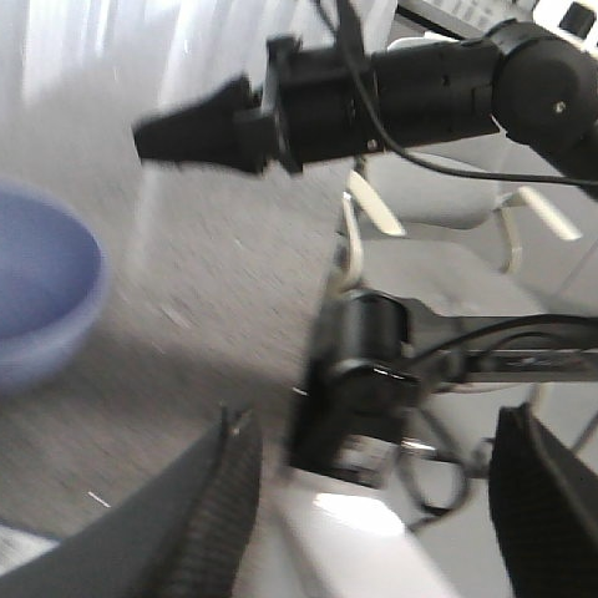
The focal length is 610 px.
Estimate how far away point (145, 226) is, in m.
0.530
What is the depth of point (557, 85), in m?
0.334
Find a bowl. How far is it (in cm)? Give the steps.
Location: (45, 264)
Endpoints: (44, 196), (44, 379)
Size in pixels = 379 − 196 = 183 px
Physical size ≈ 12.6 cm
Depth = focal length × physical size / size in pixels = 610 × 12.6 / 183 = 42.0 cm
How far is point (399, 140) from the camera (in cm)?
34.9
